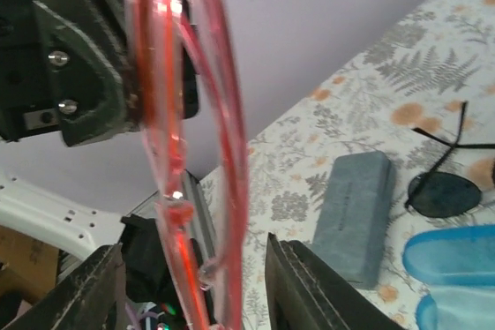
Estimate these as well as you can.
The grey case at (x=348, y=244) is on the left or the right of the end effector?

right

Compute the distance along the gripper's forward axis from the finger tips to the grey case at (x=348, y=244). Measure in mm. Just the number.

238

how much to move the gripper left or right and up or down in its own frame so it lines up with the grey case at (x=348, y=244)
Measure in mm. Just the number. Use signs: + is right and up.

152, -208

